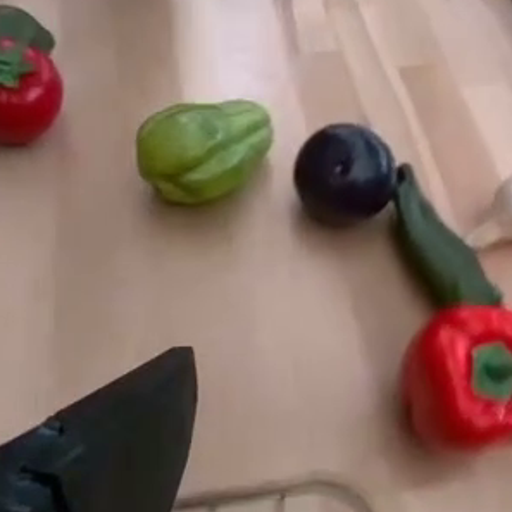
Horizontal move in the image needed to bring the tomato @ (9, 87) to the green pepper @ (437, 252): right.
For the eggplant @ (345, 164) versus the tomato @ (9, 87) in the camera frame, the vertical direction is down.
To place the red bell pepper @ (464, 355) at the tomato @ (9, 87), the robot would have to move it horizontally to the left in the image.
